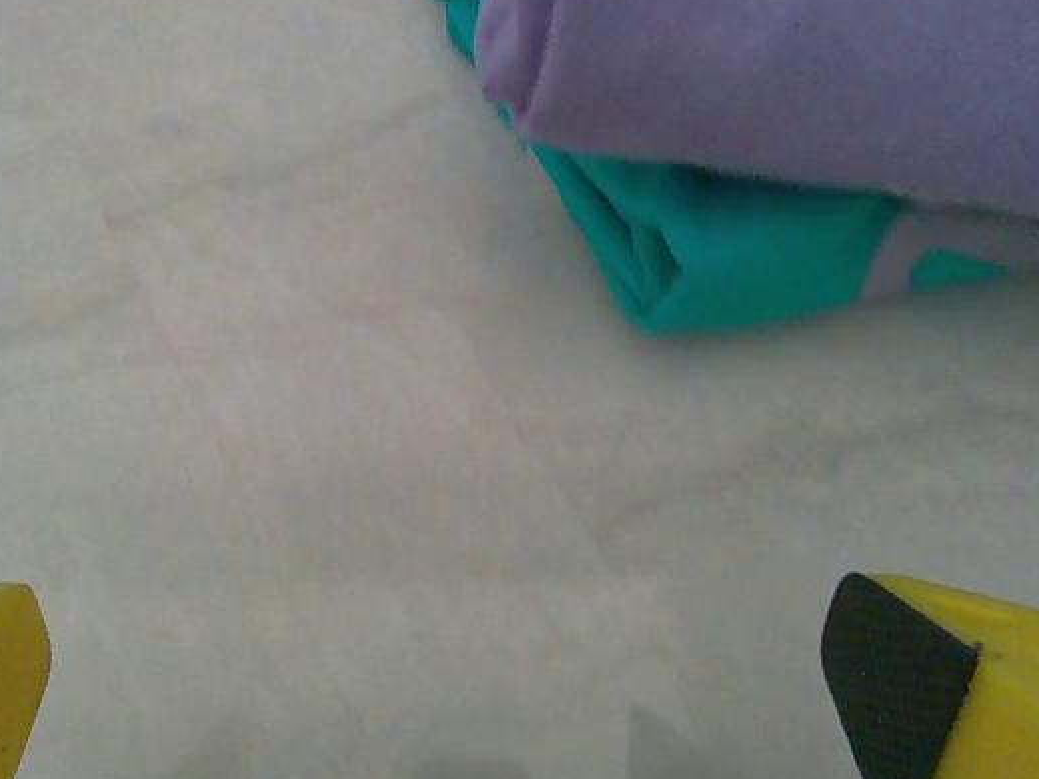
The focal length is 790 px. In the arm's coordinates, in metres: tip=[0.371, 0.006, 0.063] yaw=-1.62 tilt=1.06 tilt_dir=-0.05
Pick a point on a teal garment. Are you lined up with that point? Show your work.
Teal garment: pixel (694, 244)
Going straight down, the gripper lands at: (436, 697)
Error right in the picture ≈ 0.050 m
Error up in the picture ≈ 0.077 m
Picture right, in the arm's axes = (cos(yaw), sin(yaw)) = (cos(-1.62), sin(-1.62)) = (-0.049, -0.999)
Picture up, in the arm's axes = (-sin(yaw), cos(yaw)) = (0.999, -0.049)
Move = error right * picture right + error up * picture up = 0.050 * (-0.049, -0.999) + 0.077 * (0.999, -0.049) = (0.074, -0.054) m
Goal = tip + move = (0.371, 0.006) + (0.074, -0.054) = (0.445, -0.048) m
Distance to move = sqrt(0.074^2 + (-0.054)^2) = 0.092 m
Lined up (within 0.02 m)? 0.092 >= 0.02, so no
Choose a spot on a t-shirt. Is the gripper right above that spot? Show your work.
T-shirt: pixel (794, 4)
Going straight down, the gripper lands at: (436, 697)
Error right in the picture ≈ 0.058 m
Error up in the picture ≈ 0.090 m
Picture right, in the arm's axes = (cos(yaw), sin(yaw)) = (cos(-1.62), sin(-1.62)) = (-0.049, -0.999)
Picture up, in the arm's axes = (-sin(yaw), cos(yaw)) = (0.999, -0.049)
Move = error right * picture right + error up * picture up = 0.058 * (-0.049, -0.999) + 0.090 * (0.999, -0.049) = (0.087, -0.062) m
Goal = tip + move = (0.371, 0.006) + (0.087, -0.062) = (0.458, -0.056) m
Distance to move = sqrt(0.087^2 + (-0.062)^2) = 0.107 m
Lined up (within 0.02 m)? 0.107 >= 0.02, so no
